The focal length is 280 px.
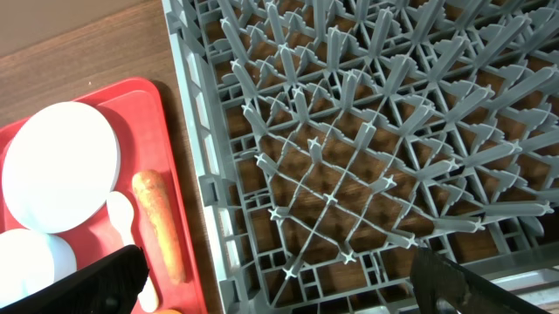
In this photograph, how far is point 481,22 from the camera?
1.083 feet

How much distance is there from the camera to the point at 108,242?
1.229 ft

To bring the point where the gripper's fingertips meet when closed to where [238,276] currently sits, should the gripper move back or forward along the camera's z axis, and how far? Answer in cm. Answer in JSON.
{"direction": "forward", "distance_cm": 17.0}

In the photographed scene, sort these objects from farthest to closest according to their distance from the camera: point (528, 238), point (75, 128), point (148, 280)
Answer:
point (75, 128) → point (148, 280) → point (528, 238)

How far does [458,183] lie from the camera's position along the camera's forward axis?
300 mm

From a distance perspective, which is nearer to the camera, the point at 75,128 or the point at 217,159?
the point at 217,159

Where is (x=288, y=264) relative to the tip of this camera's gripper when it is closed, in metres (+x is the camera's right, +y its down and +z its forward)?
(0.013, 0.078, 0.200)

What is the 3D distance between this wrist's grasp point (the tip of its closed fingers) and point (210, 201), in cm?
19.0

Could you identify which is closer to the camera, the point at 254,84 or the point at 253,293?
the point at 253,293

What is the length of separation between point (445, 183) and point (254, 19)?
32.1cm

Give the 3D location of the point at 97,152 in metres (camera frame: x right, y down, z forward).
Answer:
(-0.254, -0.006, 0.398)

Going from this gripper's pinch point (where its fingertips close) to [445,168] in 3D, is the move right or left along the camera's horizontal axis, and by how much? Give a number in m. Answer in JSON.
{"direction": "right", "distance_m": 0.147}

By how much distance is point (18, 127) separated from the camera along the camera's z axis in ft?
1.433

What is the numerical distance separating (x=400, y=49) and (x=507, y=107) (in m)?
0.133

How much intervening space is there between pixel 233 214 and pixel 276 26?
0.721ft

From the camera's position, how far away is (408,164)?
0.322m

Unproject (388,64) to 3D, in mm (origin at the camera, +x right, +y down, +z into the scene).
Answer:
(135, -111, 341)

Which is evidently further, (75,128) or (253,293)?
(75,128)

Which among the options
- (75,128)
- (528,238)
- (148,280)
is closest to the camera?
(528,238)

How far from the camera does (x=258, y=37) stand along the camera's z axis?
37.2 centimetres

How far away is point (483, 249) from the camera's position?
0.298 m

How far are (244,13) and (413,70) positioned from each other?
0.231 meters

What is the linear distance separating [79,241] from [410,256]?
1.380ft

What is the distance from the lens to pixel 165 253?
33.9 centimetres

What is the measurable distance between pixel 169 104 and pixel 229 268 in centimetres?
25.3

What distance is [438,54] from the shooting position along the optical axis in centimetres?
33.6

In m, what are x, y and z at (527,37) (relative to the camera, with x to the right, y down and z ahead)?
(0.285, -0.136, 0.320)
